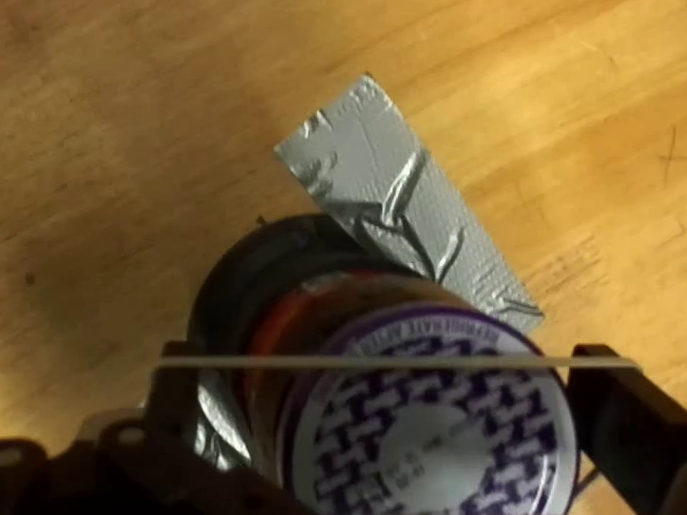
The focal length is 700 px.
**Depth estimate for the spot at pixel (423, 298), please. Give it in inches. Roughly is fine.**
7 inches

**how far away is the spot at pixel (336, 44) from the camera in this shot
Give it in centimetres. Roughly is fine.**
28 centimetres

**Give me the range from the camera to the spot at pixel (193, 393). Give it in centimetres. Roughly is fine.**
14 centimetres

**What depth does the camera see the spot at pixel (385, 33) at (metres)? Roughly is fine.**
0.28 metres

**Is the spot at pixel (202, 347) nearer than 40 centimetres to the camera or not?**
yes

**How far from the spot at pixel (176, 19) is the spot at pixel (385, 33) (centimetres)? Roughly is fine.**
8 centimetres

